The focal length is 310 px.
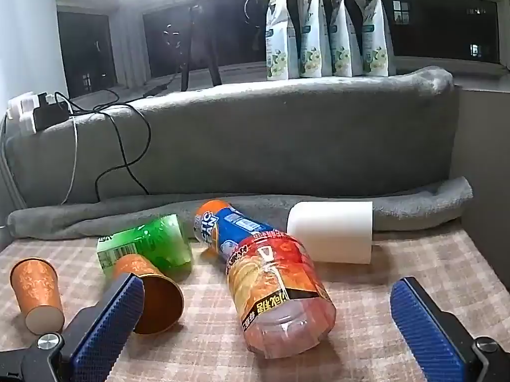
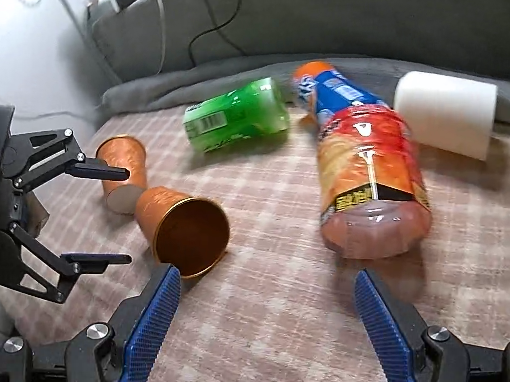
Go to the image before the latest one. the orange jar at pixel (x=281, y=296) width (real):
8 cm
